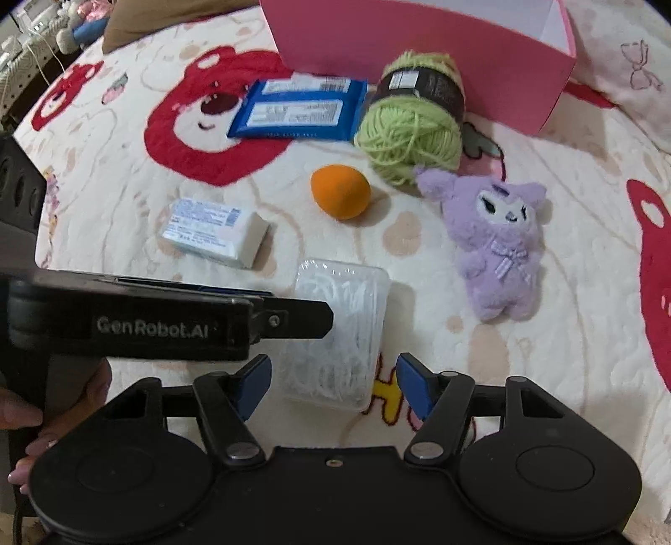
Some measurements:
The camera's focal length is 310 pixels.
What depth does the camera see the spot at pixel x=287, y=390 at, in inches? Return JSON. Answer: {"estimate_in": 7.3}
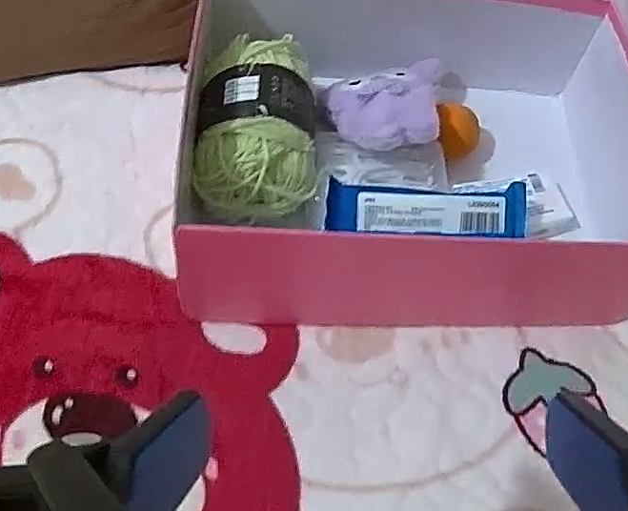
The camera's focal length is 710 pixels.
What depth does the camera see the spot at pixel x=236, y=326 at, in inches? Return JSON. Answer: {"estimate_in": 16.6}
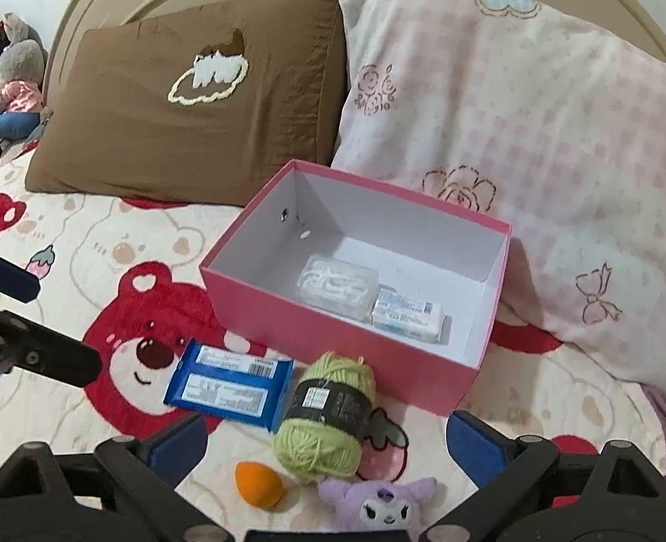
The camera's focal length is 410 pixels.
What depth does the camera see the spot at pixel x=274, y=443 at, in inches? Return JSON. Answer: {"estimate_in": 13.6}
